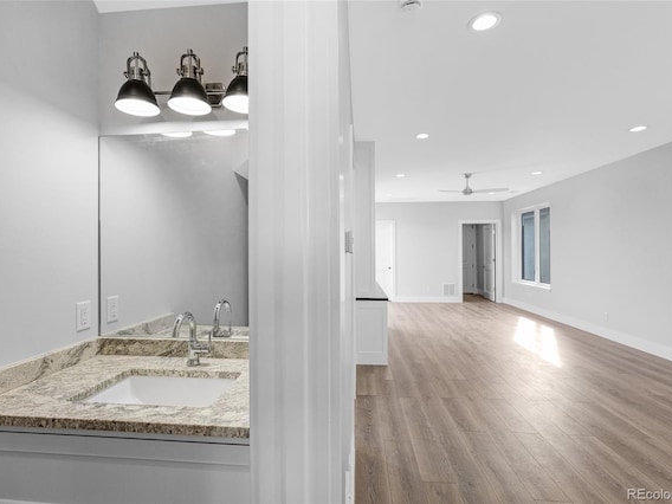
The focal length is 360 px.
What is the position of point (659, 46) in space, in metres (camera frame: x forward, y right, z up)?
(2.17, 1.88, 1.19)

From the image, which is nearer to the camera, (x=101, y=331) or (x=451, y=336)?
(x=101, y=331)

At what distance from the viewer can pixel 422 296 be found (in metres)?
8.72

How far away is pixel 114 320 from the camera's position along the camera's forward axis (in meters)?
1.62

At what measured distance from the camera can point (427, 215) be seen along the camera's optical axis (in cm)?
877

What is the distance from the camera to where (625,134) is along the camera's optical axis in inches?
148

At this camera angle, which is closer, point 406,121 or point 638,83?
point 638,83

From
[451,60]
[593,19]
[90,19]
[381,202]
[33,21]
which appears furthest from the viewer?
[381,202]

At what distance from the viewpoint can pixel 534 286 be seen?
7203mm

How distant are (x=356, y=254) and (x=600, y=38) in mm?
2547

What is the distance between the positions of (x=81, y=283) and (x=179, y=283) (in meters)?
0.38

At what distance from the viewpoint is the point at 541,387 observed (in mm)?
3273

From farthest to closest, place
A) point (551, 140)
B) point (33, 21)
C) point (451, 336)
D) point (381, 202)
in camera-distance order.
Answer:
point (381, 202)
point (451, 336)
point (551, 140)
point (33, 21)

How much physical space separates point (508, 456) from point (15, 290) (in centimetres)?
256

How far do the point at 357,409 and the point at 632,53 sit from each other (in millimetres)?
2930

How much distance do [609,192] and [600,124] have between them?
2.05 metres

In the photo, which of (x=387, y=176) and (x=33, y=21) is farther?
(x=387, y=176)

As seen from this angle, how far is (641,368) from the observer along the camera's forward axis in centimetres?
383

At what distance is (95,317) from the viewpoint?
5.17ft

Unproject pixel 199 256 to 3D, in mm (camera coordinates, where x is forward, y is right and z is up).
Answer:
(1615, -617, -19)

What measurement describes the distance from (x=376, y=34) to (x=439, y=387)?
9.22ft

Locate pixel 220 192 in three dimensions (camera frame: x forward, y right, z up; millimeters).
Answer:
(1600, -515, 266)

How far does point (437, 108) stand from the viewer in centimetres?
303
